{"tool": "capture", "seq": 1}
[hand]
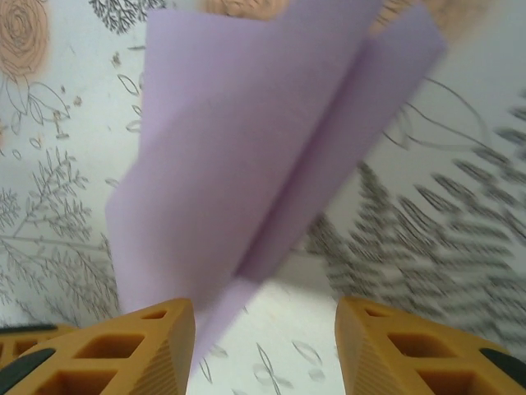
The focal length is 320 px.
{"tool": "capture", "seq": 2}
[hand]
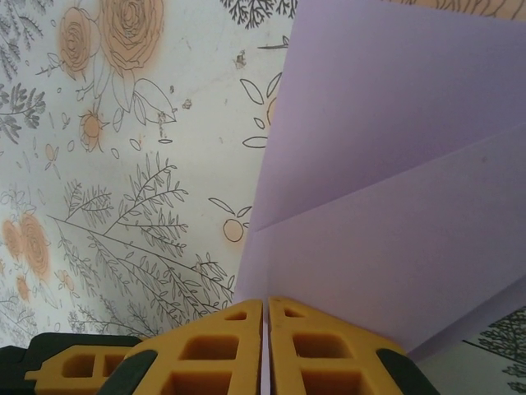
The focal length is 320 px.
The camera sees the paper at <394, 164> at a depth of 6 centimeters.
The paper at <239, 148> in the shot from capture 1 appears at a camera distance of 10 centimeters.
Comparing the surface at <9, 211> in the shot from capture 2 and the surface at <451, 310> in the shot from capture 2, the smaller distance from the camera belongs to the surface at <451, 310> in the shot from capture 2.
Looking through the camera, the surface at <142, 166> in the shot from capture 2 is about 13 centimeters away.
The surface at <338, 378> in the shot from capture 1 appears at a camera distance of 10 centimeters.
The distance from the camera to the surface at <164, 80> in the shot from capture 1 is 11 centimeters.
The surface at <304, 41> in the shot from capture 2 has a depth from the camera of 7 centimeters.
